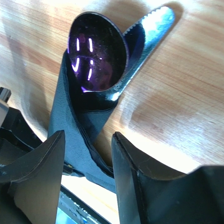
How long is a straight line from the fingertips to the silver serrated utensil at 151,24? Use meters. 0.086
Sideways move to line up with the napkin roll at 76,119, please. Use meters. left: 0.009
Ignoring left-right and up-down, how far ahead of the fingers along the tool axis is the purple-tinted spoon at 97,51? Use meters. 0.021
